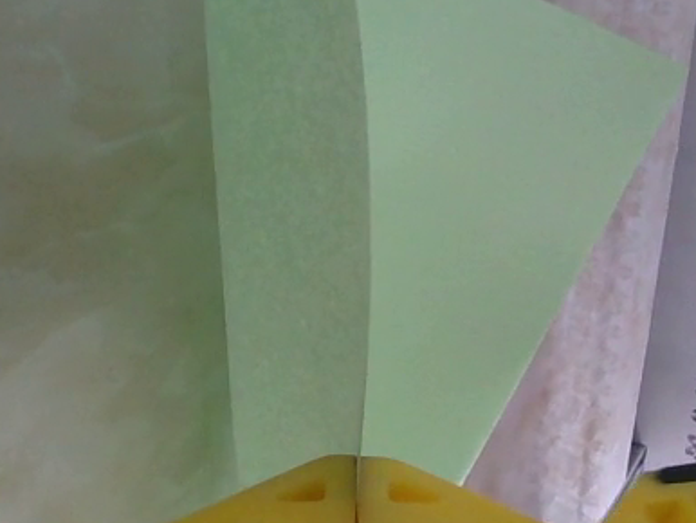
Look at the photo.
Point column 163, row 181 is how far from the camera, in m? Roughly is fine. approx. 0.13 metres
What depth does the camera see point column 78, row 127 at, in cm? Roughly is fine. approx. 11 centimetres
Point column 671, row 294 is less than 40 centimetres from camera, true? no
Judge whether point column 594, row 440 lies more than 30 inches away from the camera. no
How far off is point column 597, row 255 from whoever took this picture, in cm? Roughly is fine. approx. 40 centimetres
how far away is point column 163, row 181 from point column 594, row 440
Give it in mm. approx. 432 millimetres
